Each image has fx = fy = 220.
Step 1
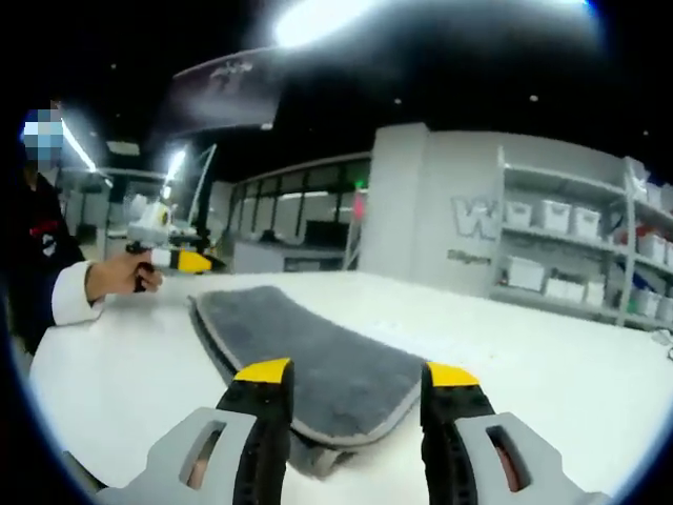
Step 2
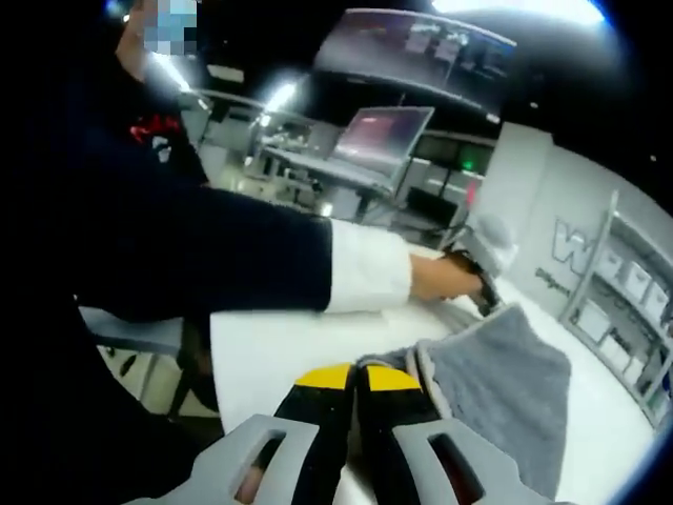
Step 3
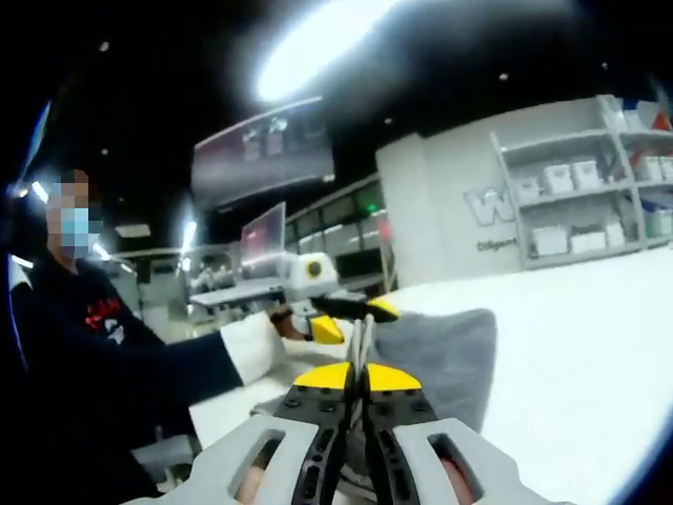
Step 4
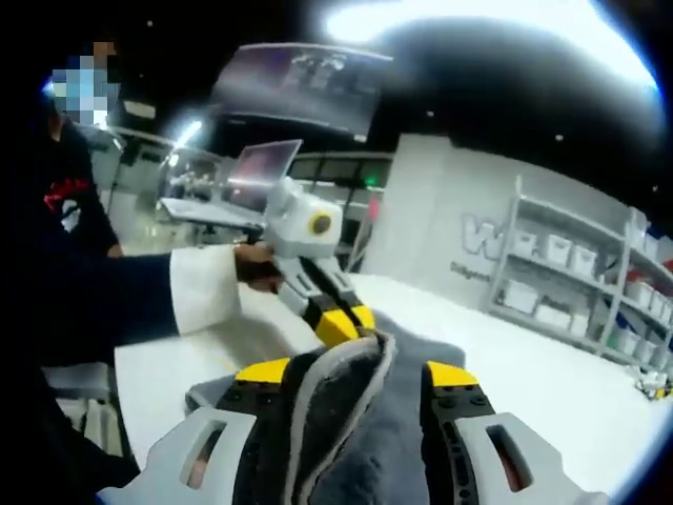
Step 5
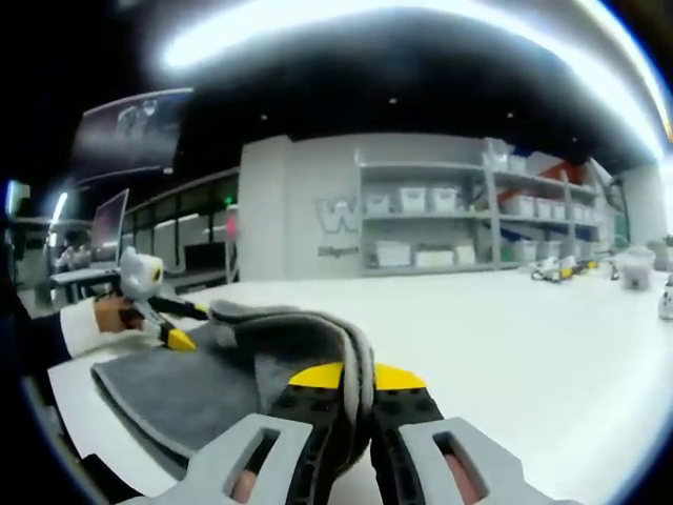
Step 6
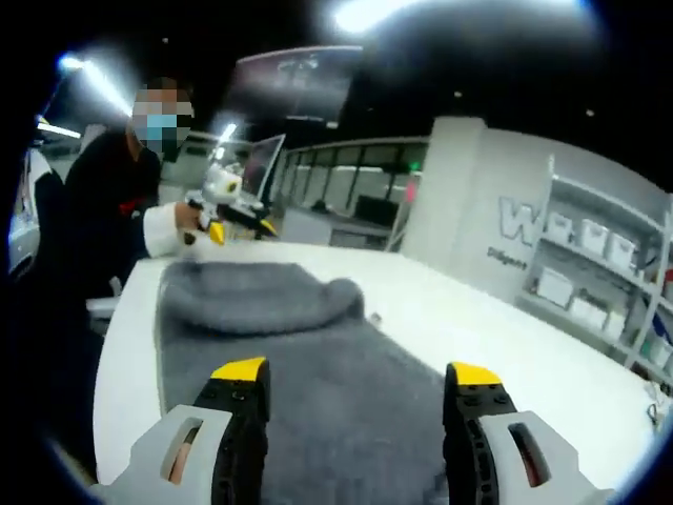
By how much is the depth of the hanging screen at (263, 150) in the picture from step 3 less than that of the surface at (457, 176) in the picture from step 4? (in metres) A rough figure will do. 1.9
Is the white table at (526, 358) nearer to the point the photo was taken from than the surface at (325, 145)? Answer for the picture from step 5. yes
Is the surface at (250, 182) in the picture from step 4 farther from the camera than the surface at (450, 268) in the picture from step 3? no
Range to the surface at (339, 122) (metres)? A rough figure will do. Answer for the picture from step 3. 2.6
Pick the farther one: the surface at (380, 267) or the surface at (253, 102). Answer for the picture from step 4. surface at (380, 267)
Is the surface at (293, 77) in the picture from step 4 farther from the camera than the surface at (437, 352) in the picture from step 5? yes
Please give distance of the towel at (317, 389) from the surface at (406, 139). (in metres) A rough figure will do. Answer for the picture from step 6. 4.3
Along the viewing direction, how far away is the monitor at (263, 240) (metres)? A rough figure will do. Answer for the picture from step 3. 0.7
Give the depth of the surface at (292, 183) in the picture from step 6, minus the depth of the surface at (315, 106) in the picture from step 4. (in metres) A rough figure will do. 5.3
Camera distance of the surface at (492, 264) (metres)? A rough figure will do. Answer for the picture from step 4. 2.3
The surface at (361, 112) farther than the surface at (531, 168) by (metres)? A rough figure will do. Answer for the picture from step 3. 0.6
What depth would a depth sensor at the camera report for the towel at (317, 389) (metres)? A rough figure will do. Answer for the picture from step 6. 0.2
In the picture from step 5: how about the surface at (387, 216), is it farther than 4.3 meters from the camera no
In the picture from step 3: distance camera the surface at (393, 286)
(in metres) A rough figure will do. 3.0
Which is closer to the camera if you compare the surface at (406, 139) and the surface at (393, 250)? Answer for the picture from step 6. surface at (393, 250)
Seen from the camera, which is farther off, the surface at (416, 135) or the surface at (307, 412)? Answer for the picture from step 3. surface at (416, 135)
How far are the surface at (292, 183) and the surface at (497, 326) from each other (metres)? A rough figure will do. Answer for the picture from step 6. 6.2
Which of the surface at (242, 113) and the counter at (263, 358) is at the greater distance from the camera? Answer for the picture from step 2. surface at (242, 113)
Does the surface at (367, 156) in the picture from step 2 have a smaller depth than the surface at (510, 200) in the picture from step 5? yes
